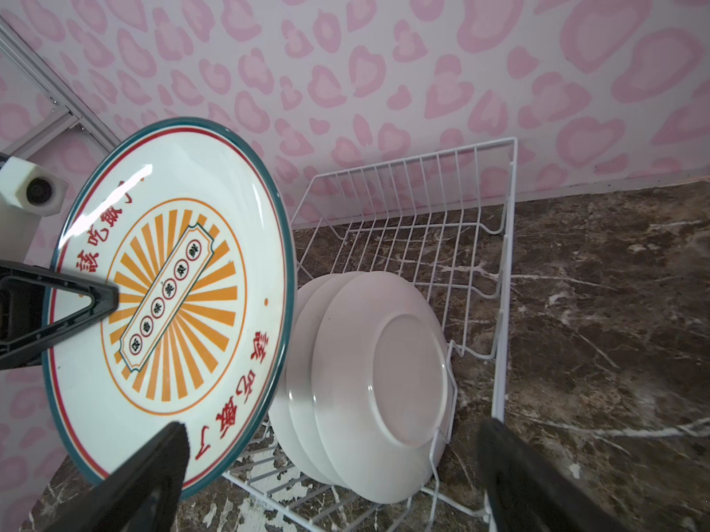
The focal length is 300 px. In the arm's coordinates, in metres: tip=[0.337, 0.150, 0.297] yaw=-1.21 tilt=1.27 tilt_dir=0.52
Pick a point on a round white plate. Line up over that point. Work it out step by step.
Round white plate: pixel (378, 361)
Spot straight below the gripper: (462, 525)
Error right in the image ≈ -0.022 m
Error up in the image ≈ 0.096 m
Image right, in the arm's axes = (cos(yaw), sin(yaw)) = (cos(-1.21), sin(-1.21)) = (0.353, -0.936)
Image up, in the arm's axes = (-sin(yaw), cos(yaw)) = (0.936, 0.353)
Move = error right × image right + error up × image up = -0.022 × (0.353, -0.936) + 0.096 × (0.936, 0.353) = (0.082, 0.054) m
New position = tip + move = (0.337, 0.150) + (0.082, 0.054) = (0.419, 0.204) m
Distance to move = √(0.082² + 0.054²) = 0.098 m
Lined up already (within 0.02 m)? 0.098 ≥ 0.02, so no
